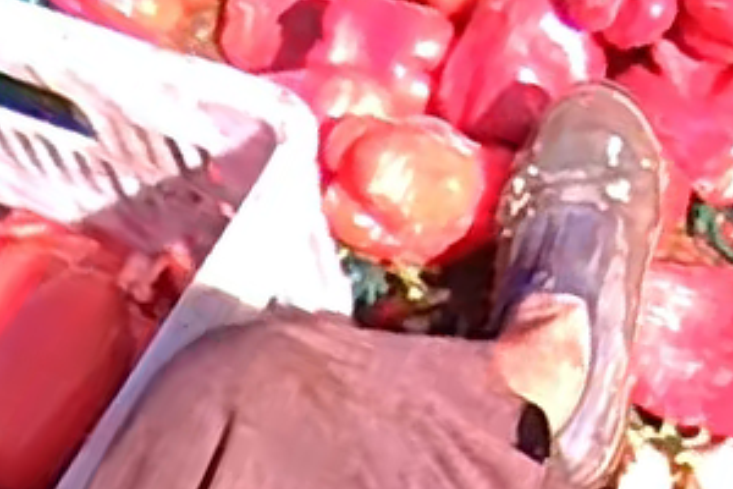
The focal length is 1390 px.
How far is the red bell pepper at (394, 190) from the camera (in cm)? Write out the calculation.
Edges: (324, 188), (486, 188)
Actual size ~ 9.4 cm
Size in the image = 486 - 324 = 162 px
Depth = focal length * actual size / size in the image = 1390 * 9.4 / 162 = 80.7 cm
